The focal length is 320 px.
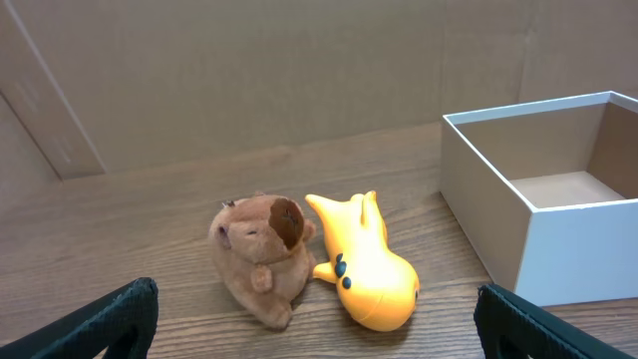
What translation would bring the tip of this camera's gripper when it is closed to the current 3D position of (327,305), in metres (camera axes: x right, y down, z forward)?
(0.007, 0.079, 0.196)

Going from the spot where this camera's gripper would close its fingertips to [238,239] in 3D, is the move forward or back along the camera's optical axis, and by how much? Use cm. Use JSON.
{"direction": "forward", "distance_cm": 15.5}

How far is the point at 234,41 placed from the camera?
519mm

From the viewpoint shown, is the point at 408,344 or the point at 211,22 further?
the point at 211,22

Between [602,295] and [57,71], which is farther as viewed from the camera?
[57,71]

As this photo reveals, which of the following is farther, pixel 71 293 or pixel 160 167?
pixel 160 167

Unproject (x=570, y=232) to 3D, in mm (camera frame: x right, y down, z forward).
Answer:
(167, 35, 214)

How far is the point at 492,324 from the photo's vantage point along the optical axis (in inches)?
3.42

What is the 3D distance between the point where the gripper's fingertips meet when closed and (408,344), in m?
0.192

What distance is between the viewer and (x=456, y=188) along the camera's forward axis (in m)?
0.354

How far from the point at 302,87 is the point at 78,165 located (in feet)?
1.551

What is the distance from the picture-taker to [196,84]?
0.553 meters

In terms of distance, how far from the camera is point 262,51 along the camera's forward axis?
1.735ft

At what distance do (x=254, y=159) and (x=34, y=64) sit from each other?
1.295ft

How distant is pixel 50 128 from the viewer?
0.594 metres

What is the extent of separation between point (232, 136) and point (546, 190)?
497mm

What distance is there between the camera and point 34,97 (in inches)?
22.22

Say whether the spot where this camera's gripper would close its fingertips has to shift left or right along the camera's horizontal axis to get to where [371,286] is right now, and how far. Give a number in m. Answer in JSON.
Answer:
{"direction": "right", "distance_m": 0.038}

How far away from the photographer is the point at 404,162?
49.5cm

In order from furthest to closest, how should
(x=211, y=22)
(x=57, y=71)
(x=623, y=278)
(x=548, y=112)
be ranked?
(x=57, y=71), (x=211, y=22), (x=548, y=112), (x=623, y=278)

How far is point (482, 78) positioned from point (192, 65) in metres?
0.502

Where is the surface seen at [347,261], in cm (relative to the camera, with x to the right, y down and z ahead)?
(2.1, 6.3, 25.2)

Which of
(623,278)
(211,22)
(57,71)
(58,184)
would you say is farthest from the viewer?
(58,184)

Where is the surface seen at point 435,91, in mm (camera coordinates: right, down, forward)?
(205, -160, 578)

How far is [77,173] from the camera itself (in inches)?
25.37

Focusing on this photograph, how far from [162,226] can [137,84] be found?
10.66 inches

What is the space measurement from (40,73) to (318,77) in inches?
18.53
